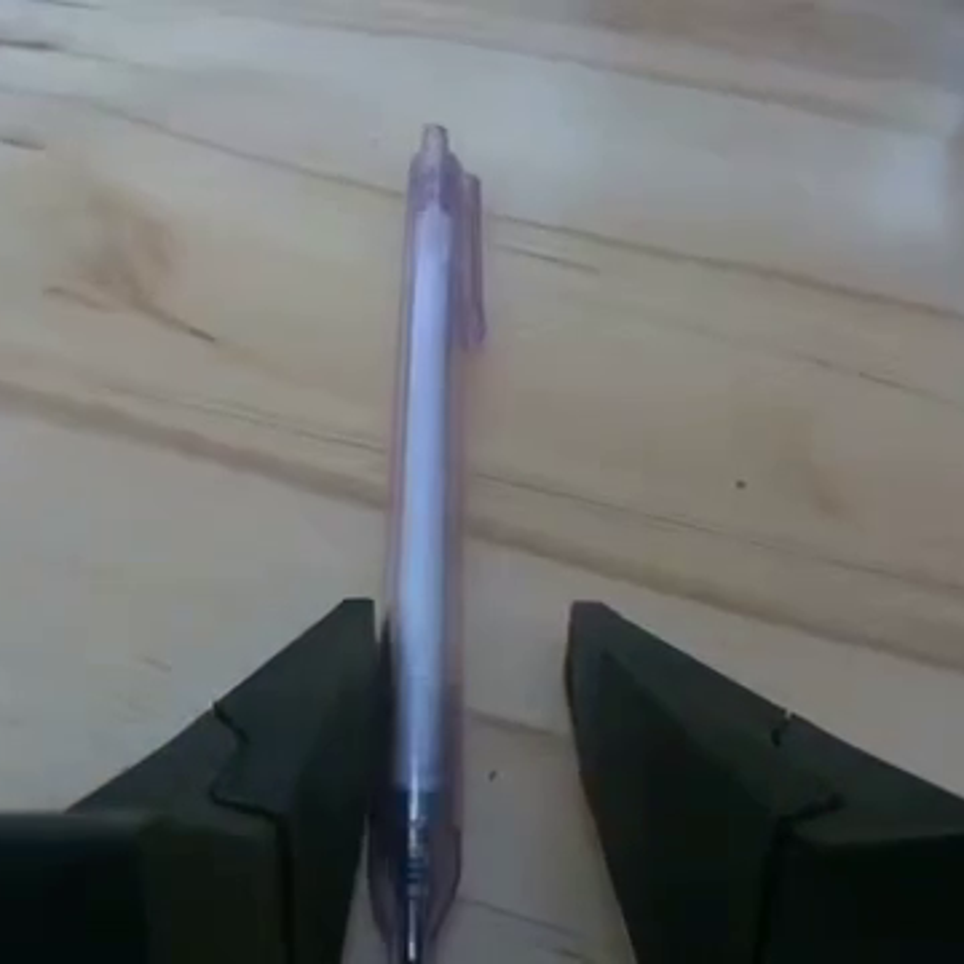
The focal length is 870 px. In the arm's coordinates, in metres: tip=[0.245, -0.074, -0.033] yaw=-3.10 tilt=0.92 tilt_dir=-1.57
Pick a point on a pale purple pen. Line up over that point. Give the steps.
Pale purple pen: at (419, 510)
Spot straight below the gripper: (474, 634)
Error right in the image ~ -0.007 m
Error up in the image ~ 0.012 m
Image right, in the arm's axes = (cos(yaw), sin(yaw)) = (cos(-3.10), sin(-3.10)) = (-0.999, -0.042)
Image up, in the arm's axes = (-sin(yaw), cos(yaw)) = (0.042, -0.999)
Move = error right * image right + error up * image up = -0.007 * (-0.999, -0.042) + 0.012 * (0.042, -0.999) = (0.007, -0.012) m
Goal = tip + move = (0.245, -0.074) + (0.007, -0.012) = (0.252, -0.086) m
Distance to move = sqrt(0.007**2 + (-0.012)**2) = 0.014 m
Lined up before moving (within 0.02 m)? 0.014 < 0.02, so yes
